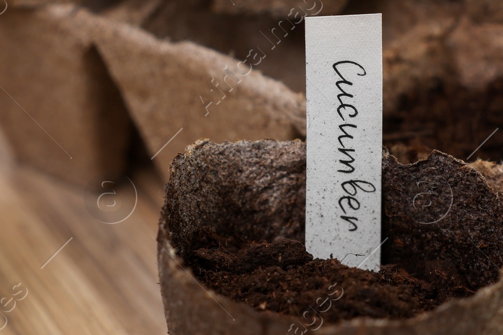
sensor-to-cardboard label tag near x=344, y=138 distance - 31.1cm
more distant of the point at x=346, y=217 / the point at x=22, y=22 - the point at x=22, y=22
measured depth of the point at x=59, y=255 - 38.7cm
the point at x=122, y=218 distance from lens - 39.9cm
